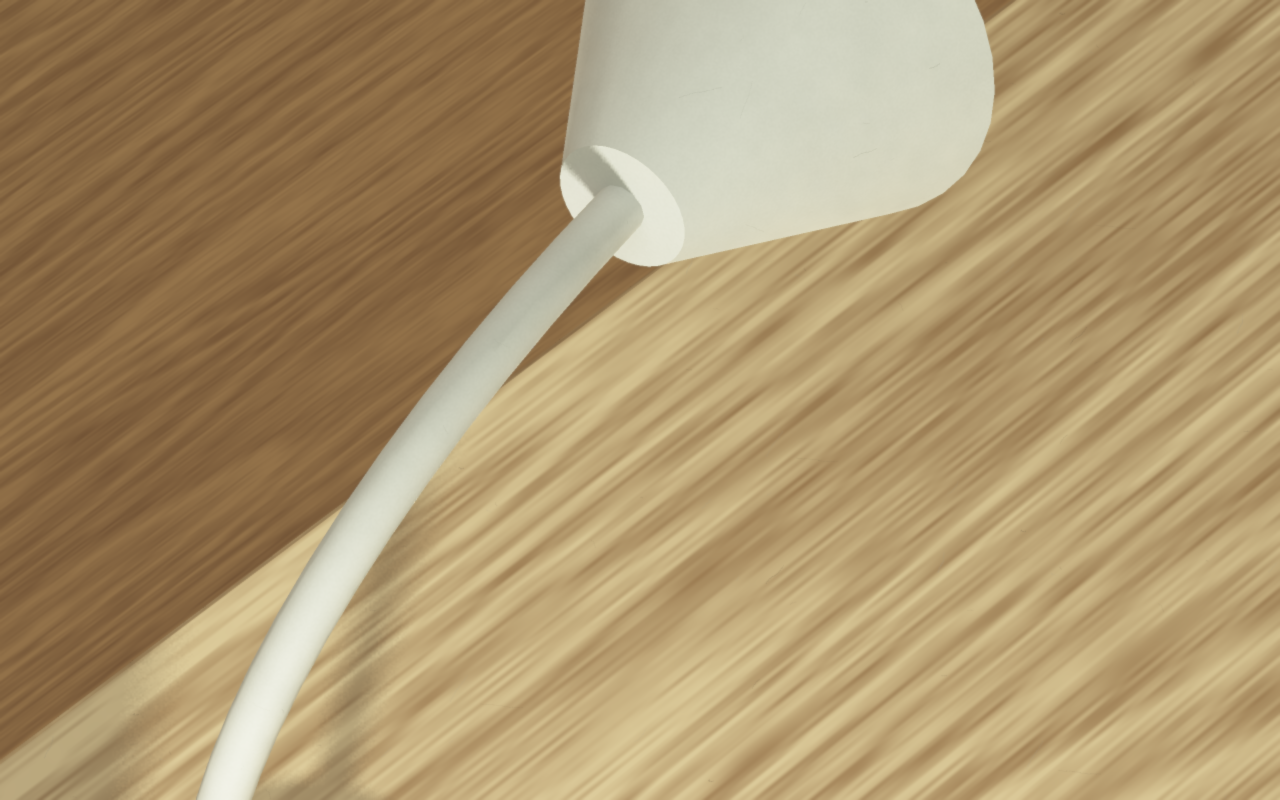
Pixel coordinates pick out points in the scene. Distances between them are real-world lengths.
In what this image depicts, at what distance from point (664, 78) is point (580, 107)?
0.028m

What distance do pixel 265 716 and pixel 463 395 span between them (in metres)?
0.098

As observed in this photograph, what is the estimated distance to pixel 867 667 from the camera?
1026mm

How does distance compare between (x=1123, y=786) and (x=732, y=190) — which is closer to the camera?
(x=732, y=190)

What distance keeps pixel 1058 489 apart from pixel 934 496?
0.172 feet

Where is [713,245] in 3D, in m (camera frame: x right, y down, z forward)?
(0.020, -0.042, 0.679)

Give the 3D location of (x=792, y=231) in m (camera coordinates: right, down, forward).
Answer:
(0.043, -0.048, 0.702)

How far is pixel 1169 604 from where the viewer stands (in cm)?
103.2

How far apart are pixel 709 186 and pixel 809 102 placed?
0.117 ft

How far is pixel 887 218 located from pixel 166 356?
856mm

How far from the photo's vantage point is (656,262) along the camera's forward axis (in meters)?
0.679

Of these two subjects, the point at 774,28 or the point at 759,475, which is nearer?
the point at 774,28

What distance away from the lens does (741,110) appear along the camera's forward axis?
2.167 feet

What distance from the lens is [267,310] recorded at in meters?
1.815

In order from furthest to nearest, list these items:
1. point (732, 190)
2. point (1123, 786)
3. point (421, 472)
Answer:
1. point (1123, 786)
2. point (732, 190)
3. point (421, 472)

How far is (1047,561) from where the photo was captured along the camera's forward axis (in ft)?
3.404

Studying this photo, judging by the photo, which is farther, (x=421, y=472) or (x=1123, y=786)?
(x=1123, y=786)

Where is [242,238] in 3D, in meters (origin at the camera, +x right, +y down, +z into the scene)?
(-0.293, -0.119, 1.830)

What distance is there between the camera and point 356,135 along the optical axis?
1.853m

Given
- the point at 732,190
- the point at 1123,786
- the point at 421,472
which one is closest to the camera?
the point at 421,472

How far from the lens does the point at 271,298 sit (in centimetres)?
181.7

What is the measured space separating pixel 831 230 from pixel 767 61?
1.378ft

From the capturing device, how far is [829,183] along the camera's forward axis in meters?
0.684
